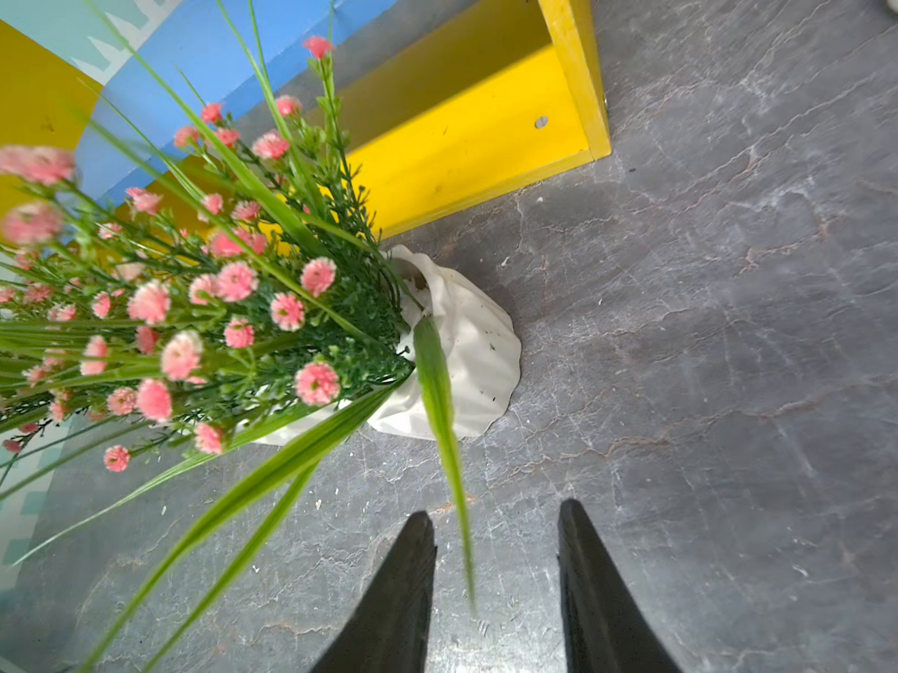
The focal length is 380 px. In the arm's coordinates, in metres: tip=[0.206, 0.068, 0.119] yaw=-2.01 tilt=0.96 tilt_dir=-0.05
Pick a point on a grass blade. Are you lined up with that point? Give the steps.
Grass blade: at (431, 365)
Going straight down, the gripper lands at: (598, 518)
Error right in the picture ≈ -0.038 m
Error up in the picture ≈ 0.054 m
Picture right, in the arm's axes = (cos(yaw), sin(yaw)) = (cos(-2.01), sin(-2.01)) = (-0.425, -0.905)
Picture up, in the arm's axes = (-sin(yaw), cos(yaw)) = (0.905, -0.425)
Move = error right × picture right + error up × picture up = -0.038 × (-0.425, -0.905) + 0.054 × (0.905, -0.425) = (0.065, 0.011) m
Goal = tip + move = (0.206, 0.068) + (0.065, 0.011) = (0.271, 0.079) m
Distance to move = √(0.065² + 0.011²) = 0.066 m
Lined up (within 0.02 m)? 0.066 ≥ 0.02, so no
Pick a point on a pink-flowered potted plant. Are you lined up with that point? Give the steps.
Pink-flowered potted plant: at (262, 321)
Going straight down, the gripper lands at: (598, 518)
Error right in the picture ≈ -0.056 m
Error up in the picture ≈ 0.054 m
Picture right, in the arm's axes = (cos(yaw), sin(yaw)) = (cos(-2.01), sin(-2.01)) = (-0.425, -0.905)
Picture up, in the arm's axes = (-sin(yaw), cos(yaw)) = (0.905, -0.425)
Move = error right × picture right + error up × picture up = -0.056 × (-0.425, -0.905) + 0.054 × (0.905, -0.425) = (0.073, 0.028) m
Goal = tip + move = (0.206, 0.068) + (0.073, 0.028) = (0.279, 0.096) m
Distance to move = √(0.073² + 0.028²) = 0.078 m
Lined up (within 0.02 m)? 0.078 ≥ 0.02, so no
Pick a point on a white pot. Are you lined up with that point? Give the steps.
White pot: at (480, 342)
Going straight down, the gripper lands at: (598, 518)
Error right in the picture ≈ -0.037 m
Error up in the picture ≈ 0.076 m
Picture right, in the arm's axes = (cos(yaw), sin(yaw)) = (cos(-2.01), sin(-2.01)) = (-0.425, -0.905)
Picture up, in the arm's axes = (-sin(yaw), cos(yaw)) = (0.905, -0.425)
Move = error right × picture right + error up × picture up = -0.037 × (-0.425, -0.905) + 0.076 × (0.905, -0.425) = (0.085, 0.001) m
Goal = tip + move = (0.206, 0.068) + (0.085, 0.001) = (0.291, 0.069) m
Distance to move = √(0.085² + 0.001²) = 0.085 m
Lined up (within 0.02 m)? 0.085 ≥ 0.02, so no
